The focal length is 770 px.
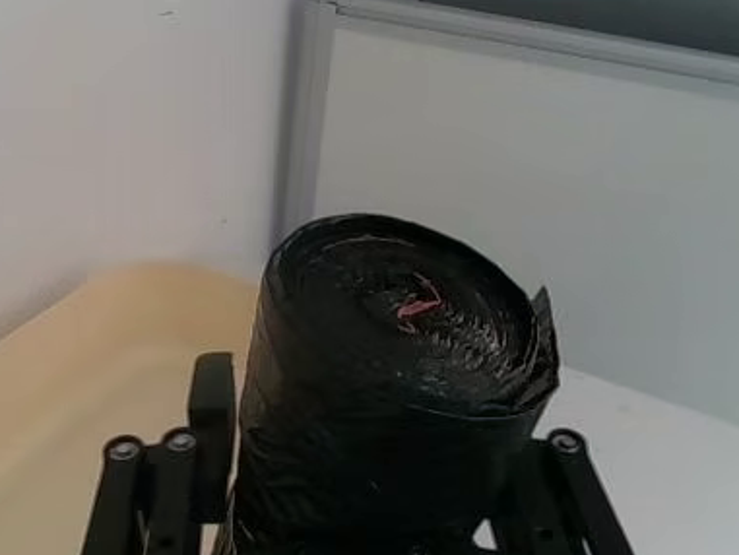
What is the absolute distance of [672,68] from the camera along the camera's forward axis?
70.6 cm

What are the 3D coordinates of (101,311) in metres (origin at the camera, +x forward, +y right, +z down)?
(0.526, -0.187, 0.024)

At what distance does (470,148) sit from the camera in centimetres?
77.0

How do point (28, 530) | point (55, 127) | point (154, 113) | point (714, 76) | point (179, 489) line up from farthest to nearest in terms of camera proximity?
point (714, 76) → point (154, 113) → point (55, 127) → point (28, 530) → point (179, 489)

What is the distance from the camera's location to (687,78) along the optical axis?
2.313 feet

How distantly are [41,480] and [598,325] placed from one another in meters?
0.59

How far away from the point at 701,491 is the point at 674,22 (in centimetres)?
61.1

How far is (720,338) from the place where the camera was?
80.4 centimetres

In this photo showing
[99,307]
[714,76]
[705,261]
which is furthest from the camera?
[705,261]

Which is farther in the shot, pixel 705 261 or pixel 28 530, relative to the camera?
pixel 705 261

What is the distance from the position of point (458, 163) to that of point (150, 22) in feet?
1.15

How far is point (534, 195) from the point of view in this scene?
0.78 meters

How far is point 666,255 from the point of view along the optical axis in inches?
30.67

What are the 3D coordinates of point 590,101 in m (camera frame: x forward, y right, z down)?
(0.727, 0.204, -0.162)

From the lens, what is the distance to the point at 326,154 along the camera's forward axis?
2.643 ft

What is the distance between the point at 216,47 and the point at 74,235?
0.684 feet

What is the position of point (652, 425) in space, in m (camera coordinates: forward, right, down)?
(0.599, 0.220, 0.116)

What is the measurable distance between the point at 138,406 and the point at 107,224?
138mm

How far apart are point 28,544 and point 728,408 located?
722 millimetres

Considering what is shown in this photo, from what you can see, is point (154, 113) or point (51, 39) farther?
point (154, 113)

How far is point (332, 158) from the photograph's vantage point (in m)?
0.81

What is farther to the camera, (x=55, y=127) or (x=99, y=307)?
(x=99, y=307)

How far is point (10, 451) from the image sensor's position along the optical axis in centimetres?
46.2
